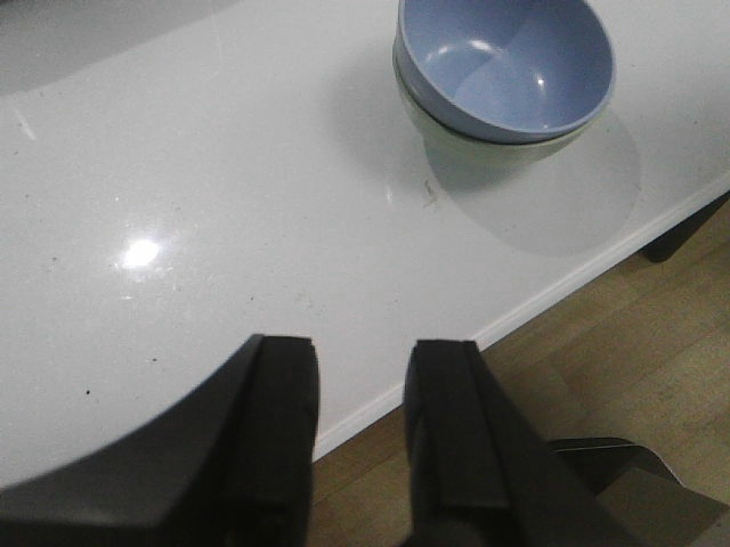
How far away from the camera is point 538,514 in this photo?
6.9 centimetres

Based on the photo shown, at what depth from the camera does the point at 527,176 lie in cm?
36.9

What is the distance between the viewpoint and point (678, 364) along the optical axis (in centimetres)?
109.6

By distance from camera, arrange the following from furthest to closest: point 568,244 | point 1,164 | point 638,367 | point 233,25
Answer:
point 638,367
point 233,25
point 1,164
point 568,244

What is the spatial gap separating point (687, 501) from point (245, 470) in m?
0.799

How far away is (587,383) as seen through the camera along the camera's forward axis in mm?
1081

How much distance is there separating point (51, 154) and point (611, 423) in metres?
1.024

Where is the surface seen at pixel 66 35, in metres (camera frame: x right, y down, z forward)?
(-0.224, -0.159, 0.421)

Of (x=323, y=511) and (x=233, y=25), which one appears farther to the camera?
(x=323, y=511)

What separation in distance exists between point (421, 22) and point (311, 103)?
0.092m

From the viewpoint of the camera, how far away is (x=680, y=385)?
1.078m

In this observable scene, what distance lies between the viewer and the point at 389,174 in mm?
369

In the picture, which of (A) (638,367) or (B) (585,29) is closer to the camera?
(B) (585,29)

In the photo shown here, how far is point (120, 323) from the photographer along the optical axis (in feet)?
1.066

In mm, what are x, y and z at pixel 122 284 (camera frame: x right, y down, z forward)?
(-145, 22, 335)

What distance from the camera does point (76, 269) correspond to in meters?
0.339

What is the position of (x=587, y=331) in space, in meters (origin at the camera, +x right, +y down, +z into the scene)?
(0.444, 0.166, 1.124)

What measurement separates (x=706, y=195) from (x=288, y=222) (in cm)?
27.0

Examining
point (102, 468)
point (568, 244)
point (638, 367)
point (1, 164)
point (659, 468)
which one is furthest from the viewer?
point (638, 367)

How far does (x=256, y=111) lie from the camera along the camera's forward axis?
390 millimetres

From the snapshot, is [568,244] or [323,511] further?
[323,511]

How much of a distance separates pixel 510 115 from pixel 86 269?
283mm

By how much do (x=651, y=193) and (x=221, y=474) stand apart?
36.1cm
